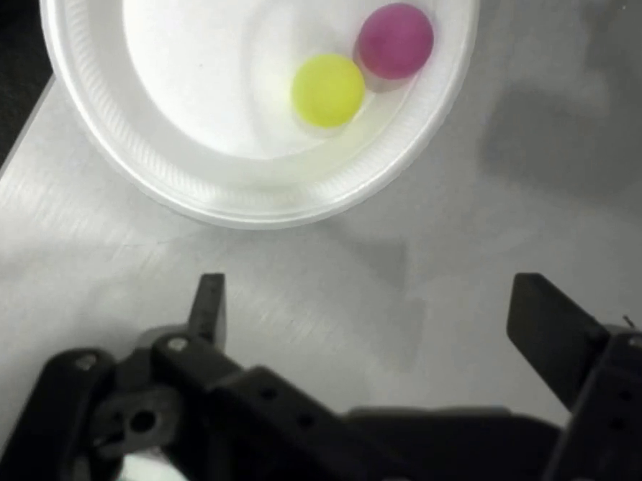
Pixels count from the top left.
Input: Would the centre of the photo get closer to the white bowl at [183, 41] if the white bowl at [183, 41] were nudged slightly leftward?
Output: no
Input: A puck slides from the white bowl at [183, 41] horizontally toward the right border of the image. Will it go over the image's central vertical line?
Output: yes
